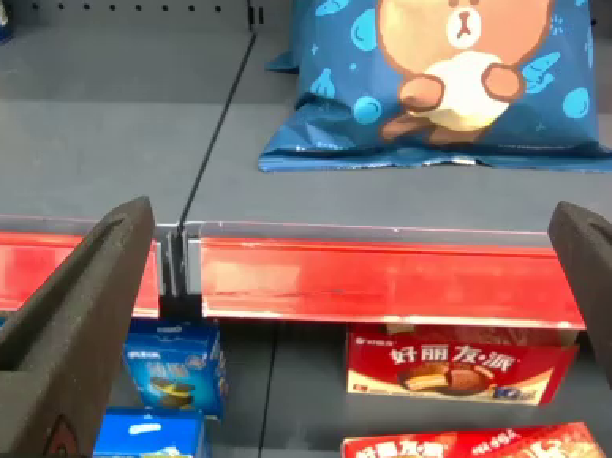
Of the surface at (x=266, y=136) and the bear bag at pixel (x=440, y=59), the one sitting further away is the surface at (x=266, y=136).
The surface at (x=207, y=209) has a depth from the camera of 277 millimetres.
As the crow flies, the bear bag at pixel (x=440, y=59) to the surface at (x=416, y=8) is 31 millimetres.
